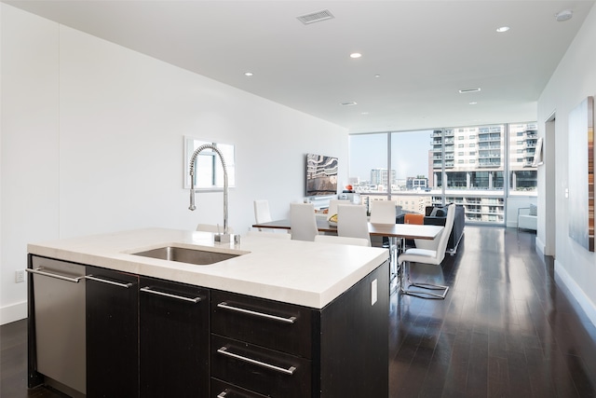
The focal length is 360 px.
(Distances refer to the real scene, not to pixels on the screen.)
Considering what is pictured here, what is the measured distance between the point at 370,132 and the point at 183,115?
301 inches

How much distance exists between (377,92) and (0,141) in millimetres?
5351

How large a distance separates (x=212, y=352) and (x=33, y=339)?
1.49 m

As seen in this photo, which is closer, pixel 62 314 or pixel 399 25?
pixel 62 314

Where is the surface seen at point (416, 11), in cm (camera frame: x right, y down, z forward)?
(110, -174, 332)

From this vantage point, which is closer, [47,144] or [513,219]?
[47,144]

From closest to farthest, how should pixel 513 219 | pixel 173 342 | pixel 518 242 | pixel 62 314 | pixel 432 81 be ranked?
1. pixel 173 342
2. pixel 62 314
3. pixel 432 81
4. pixel 518 242
5. pixel 513 219

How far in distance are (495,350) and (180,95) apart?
4.65 meters

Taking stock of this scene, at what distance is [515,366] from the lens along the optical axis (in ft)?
8.09

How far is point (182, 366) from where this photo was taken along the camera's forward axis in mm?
1543

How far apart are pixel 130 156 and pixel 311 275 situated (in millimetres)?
3594

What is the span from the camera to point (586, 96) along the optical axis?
3473mm

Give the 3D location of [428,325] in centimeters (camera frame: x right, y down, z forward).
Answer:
(117, 114, 320)

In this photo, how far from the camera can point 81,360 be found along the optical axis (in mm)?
1936

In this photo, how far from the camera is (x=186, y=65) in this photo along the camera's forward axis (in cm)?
486

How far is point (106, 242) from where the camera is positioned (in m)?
2.24

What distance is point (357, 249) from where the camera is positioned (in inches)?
79.5

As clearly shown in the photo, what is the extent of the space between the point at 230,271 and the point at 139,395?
0.80 metres

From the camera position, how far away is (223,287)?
142cm

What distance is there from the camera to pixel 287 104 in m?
7.40

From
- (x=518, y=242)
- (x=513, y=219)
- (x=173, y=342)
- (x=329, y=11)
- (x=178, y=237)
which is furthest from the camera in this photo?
(x=513, y=219)

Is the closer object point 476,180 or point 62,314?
point 62,314

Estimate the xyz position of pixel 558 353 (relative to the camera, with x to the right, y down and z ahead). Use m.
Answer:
(1.93, 1.15, 2.64)
